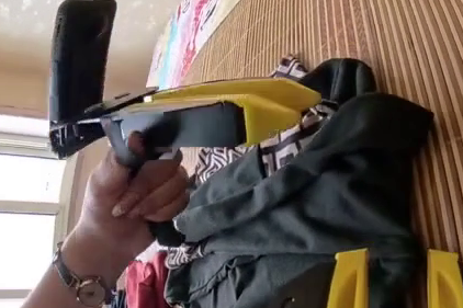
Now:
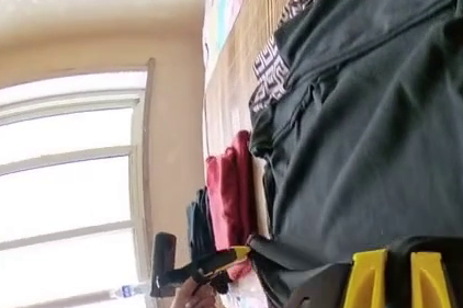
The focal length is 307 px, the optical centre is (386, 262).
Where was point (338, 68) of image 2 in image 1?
[257, 259]
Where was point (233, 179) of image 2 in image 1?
out of view
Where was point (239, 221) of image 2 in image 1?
out of view
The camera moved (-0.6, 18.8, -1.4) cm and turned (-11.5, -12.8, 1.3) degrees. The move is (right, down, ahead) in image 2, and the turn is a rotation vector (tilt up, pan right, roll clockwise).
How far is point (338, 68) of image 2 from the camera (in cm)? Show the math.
Same point in image 1: (257, 259)
Lens distortion: too large to triangulate
Depth by eye ≈ 35.9 cm
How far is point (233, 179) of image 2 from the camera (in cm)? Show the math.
Same point in image 1: out of view, so can't triangulate
Depth by eye ≈ 67.1 cm
